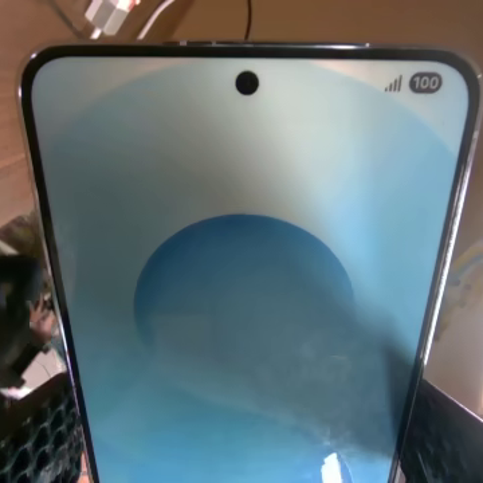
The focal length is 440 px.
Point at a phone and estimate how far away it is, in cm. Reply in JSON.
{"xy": [251, 167], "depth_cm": 7.2}
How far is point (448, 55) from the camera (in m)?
0.07
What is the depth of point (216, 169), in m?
0.07
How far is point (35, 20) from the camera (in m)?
0.38
